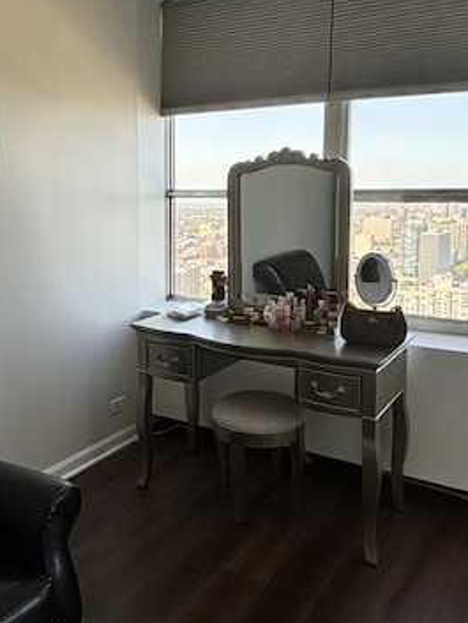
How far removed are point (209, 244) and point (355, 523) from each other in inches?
65.6

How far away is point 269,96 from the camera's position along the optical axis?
122 inches

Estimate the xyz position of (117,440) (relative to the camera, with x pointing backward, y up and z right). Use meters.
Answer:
(-3.39, -0.69, -0.65)

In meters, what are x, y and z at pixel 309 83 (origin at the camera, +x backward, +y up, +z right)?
(-2.98, 1.17, 0.38)

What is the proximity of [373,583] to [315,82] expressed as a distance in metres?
2.25

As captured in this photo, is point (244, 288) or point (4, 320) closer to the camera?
point (4, 320)

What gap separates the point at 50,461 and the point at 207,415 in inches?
36.8

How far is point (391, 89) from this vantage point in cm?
278

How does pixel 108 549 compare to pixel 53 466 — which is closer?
pixel 108 549

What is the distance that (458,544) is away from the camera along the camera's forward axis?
260 centimetres

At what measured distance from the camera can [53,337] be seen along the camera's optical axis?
9.55 ft

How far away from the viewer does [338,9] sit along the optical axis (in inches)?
112

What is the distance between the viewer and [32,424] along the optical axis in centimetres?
286

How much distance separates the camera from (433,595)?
2.31 meters

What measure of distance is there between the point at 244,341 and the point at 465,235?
3.77 feet

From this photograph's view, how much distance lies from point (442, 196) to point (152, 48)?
182 centimetres

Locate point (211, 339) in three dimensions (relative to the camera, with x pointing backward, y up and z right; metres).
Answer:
(-2.69, -0.11, -0.11)

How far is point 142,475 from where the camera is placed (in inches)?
119

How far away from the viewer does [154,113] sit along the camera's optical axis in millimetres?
3425

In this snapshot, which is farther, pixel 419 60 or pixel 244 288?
pixel 244 288

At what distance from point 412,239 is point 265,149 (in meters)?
0.91
